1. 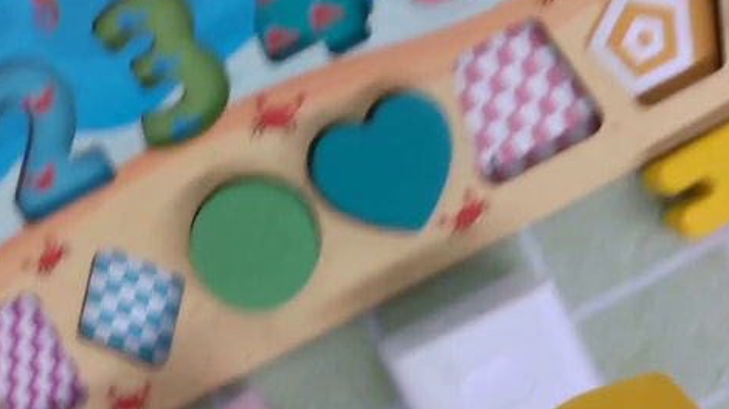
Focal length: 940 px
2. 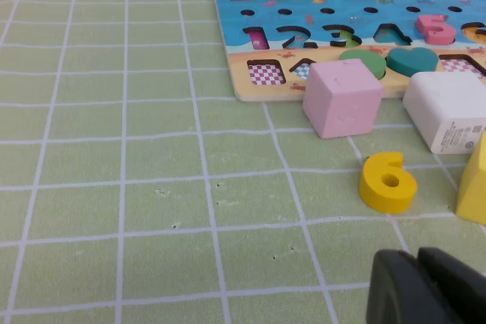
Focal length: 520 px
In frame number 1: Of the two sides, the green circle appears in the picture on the left.
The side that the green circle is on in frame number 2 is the right.
